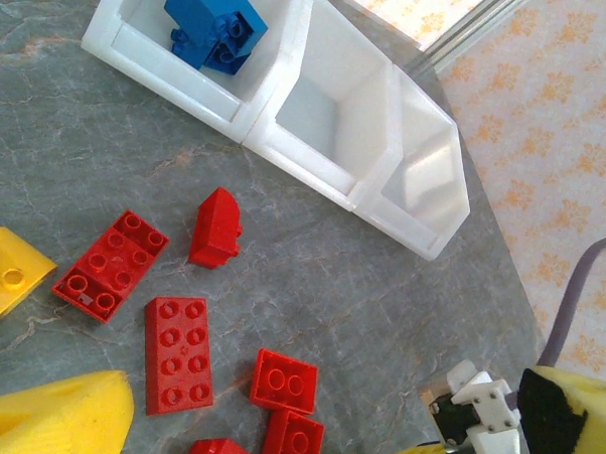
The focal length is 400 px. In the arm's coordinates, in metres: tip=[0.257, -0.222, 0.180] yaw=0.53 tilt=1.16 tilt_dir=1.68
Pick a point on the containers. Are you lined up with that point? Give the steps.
Containers: pixel (162, 82)
Where the gripper would land if it went straight down: (105, 436)
Gap right in the picture ≈ -0.031 m, ignoring height (the point only appears right of the landing spot because of the viewpoint)
Gap up in the picture ≈ 0.219 m
Picture right, in the arm's axes = (cos(yaw), sin(yaw)) = (cos(0.53), sin(0.53)) = (0.863, 0.506)
Picture up, in the arm's axes = (-sin(yaw), cos(yaw)) = (-0.506, 0.863)
Move = gap right * picture right + gap up * picture up = -0.031 * (0.863, 0.506) + 0.219 * (-0.506, 0.863) = (-0.138, 0.173) m
New position = tip + move = (0.257, -0.222) + (-0.138, 0.173) = (0.119, -0.049) m
Length of the move = sqrt((-0.138)^2 + 0.173^2) = 0.221 m
Lined up (within 0.02 m)? 0.221 >= 0.02, so no
